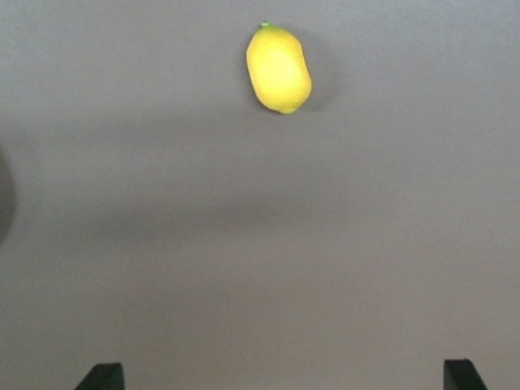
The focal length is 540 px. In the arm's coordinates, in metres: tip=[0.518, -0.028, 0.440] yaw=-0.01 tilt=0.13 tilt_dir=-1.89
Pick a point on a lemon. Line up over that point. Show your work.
Lemon: at (276, 59)
Going straight down, the gripper lands at: (323, 129)
Gap right in the picture ≈ -0.042 m
Gap up in the picture ≈ 0.078 m
Picture right, in the arm's axes = (cos(yaw), sin(yaw)) = (cos(-0.01), sin(-0.01)) = (1.000, -0.010)
Picture up, in the arm's axes = (-sin(yaw), cos(yaw)) = (0.010, 1.000)
Move = gap right × picture right + gap up × picture up = -0.042 × (1.000, -0.010) + 0.078 × (0.010, 1.000) = (-0.041, 0.078) m
Target = tip + move = (0.518, -0.028) + (-0.041, 0.078) = (0.477, 0.050) m
Distance to move = √((-0.041)² + 0.078²) = 0.088 m
Lined up to begin with (within 0.02 m)? 0.088 ≥ 0.02, so no
